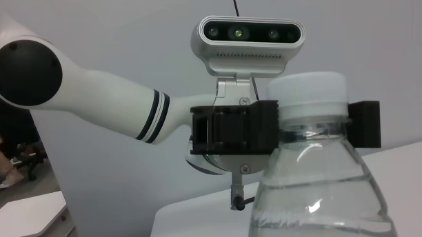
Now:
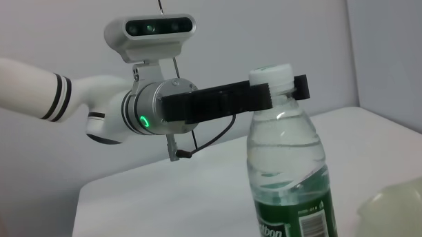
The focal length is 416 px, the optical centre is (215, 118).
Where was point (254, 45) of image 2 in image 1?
[343, 67]
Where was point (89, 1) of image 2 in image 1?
[168, 24]
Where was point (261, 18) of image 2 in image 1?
[351, 37]
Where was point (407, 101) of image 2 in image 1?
out of view
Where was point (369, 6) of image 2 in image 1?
out of view
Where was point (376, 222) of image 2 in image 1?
out of view
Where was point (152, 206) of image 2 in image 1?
out of view
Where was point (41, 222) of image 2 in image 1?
out of view
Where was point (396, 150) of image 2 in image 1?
out of view
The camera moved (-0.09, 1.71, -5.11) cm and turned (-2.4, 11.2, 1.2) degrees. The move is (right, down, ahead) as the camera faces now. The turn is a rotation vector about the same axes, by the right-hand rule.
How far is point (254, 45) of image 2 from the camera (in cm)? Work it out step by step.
Match in image 1: (343, 67)
Lens distortion: small
With the camera's turn undone = (343, 67) rotated by (2.4, -11.2, -1.2) degrees = (257, 50)
Shift in y = 50 - 45 = 5 px, too small to triangulate
Estimated depth ≈ 82.9 cm
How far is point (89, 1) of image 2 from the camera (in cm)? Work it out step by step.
Match in image 1: (168, 24)
Lens distortion: small
With the camera's turn undone = (168, 24) rotated by (2.4, -11.2, -1.2) degrees = (79, 3)
Shift in x = 79 - 89 = -10 px
Pixels from centre = 79 - 215 = -136 px
Depth = (focal length × move right - pixels from centre × move ahead) / shift = (416 × (-0.09) - (-136) × (-5.11)) / (-10) = (-37.44 - 694.96) / (-10) = -732.4 / (-10) = 73.2 cm
